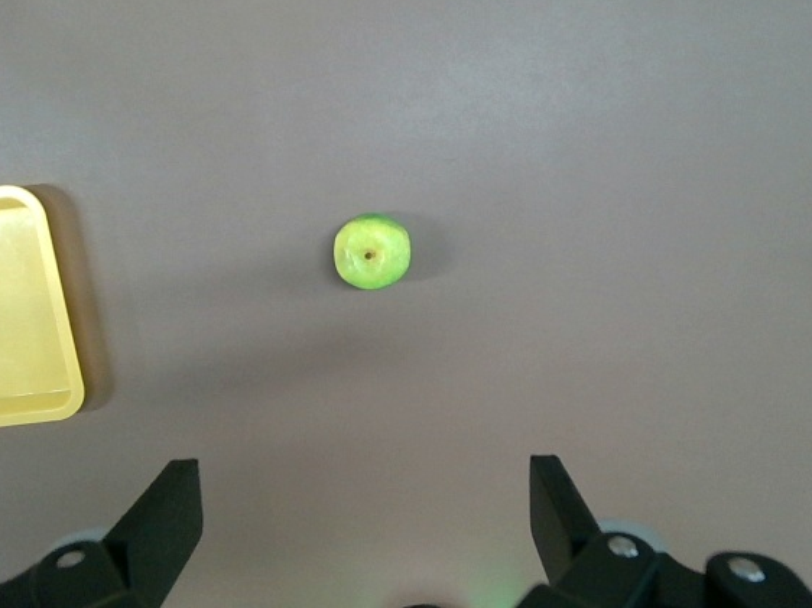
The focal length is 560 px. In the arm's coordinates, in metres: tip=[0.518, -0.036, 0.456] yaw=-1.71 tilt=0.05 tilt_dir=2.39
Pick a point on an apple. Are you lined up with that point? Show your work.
Apple: at (372, 243)
Going straight down, the gripper lands at: (399, 261)
Offset right in the picture ≈ -0.027 m
Offset up in the picture ≈ 0.018 m
Picture right, in the arm's axes = (cos(yaw), sin(yaw)) = (cos(-1.71), sin(-1.71)) = (-0.139, -0.990)
Picture up, in the arm's axes = (-sin(yaw), cos(yaw)) = (0.990, -0.139)
Move = offset right × picture right + offset up × picture up = -0.027 × (-0.139, -0.990) + 0.018 × (0.990, -0.139) = (0.022, 0.024) m
New position = tip + move = (0.518, -0.036) + (0.022, 0.024) = (0.540, -0.012) m
Distance to move = √(0.022² + 0.024²) = 0.033 m
Lined up (within 0.02 m)? 0.033 ≥ 0.02, so no
